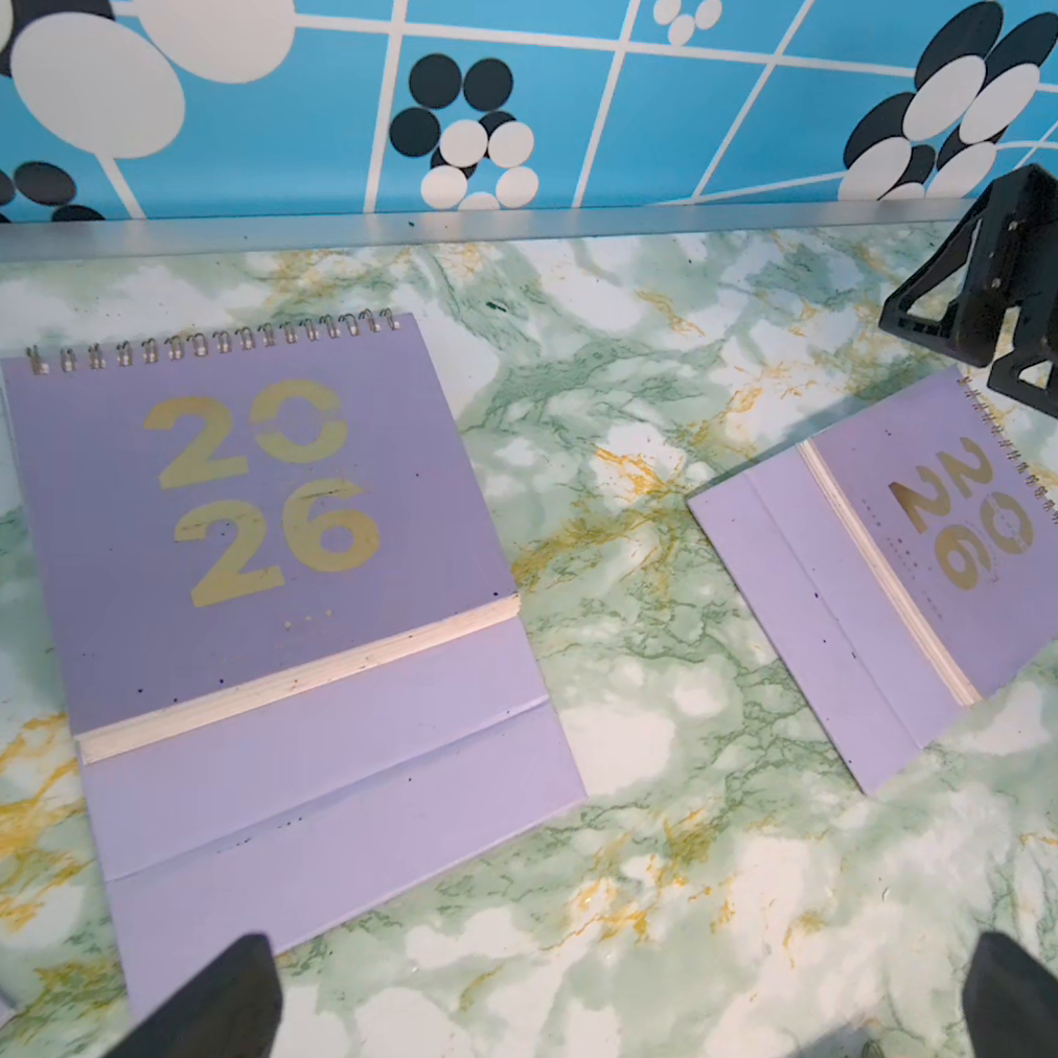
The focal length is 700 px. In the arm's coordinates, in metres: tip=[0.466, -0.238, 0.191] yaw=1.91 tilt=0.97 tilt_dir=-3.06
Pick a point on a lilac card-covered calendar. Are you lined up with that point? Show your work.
Lilac card-covered calendar: at (913, 570)
Where the gripper would land if lowered vertically: (440, 953)
Error right in the picture ~ 0.230 m
Error up in the picture ~ 0.168 m
Picture right, in the arm's axes = (cos(yaw), sin(yaw)) = (cos(1.91), sin(1.91)) = (-0.333, 0.943)
Picture up, in the arm's axes = (-sin(yaw), cos(yaw)) = (-0.943, -0.333)
Move = error right * picture right + error up * picture up = 0.230 * (-0.333, 0.943) + 0.168 * (-0.943, -0.333) = (-0.235, 0.161) m
New position = tip + move = (0.466, -0.238) + (-0.235, 0.161) = (0.231, -0.077) m
Distance to move = sqrt((-0.235)**2 + 0.161**2) = 0.285 m
Lined up (within 0.02 m)? 0.285 >= 0.02, so no
